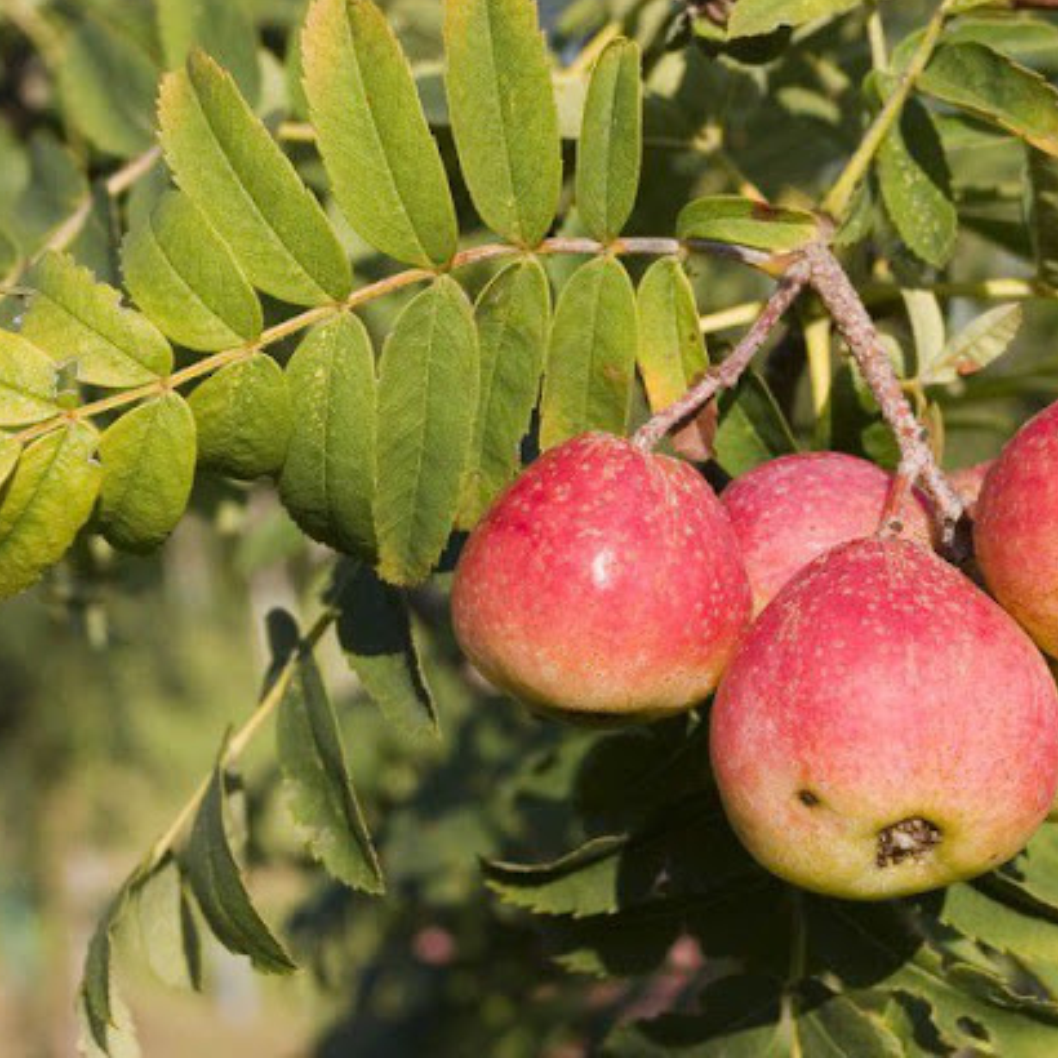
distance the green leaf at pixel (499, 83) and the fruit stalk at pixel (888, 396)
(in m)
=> 0.046 meters
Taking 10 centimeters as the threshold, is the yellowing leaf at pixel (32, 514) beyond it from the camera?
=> yes
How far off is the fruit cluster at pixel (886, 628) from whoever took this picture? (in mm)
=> 203 millimeters
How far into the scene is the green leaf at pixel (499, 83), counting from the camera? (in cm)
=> 23.0 centimeters
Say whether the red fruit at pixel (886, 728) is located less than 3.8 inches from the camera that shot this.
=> no
